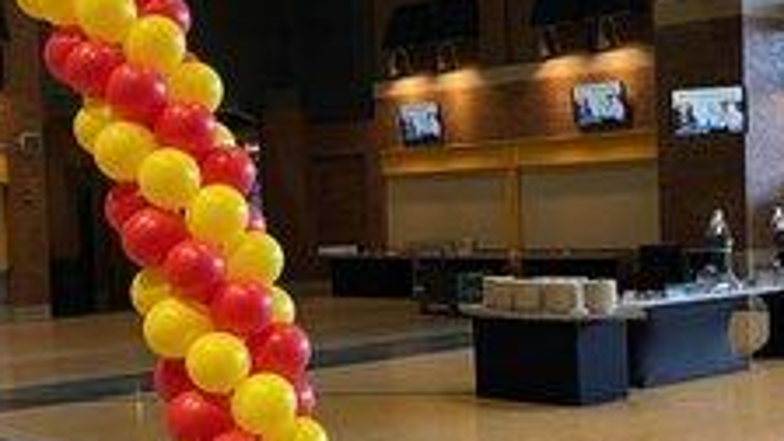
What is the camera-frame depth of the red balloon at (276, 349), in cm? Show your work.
Opposite edges: (250, 352), (311, 352)
Actual span across the view ≈ 15.2 cm
Span in the image = 311 - 250 = 61 px
Focal length ≈ 1490 px
Depth = focal length * actual span / span in the image = 1490 * 15.2 / 61 = 371.3 cm
